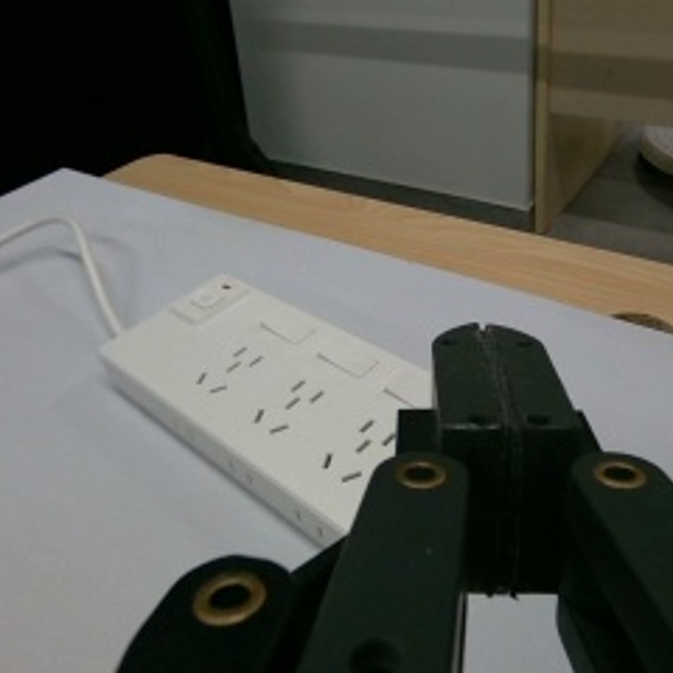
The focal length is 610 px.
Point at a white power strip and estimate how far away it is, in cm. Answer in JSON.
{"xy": [279, 393], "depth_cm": 28.0}
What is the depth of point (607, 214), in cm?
165.4
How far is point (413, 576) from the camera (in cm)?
5.6
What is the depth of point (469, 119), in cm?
148.8
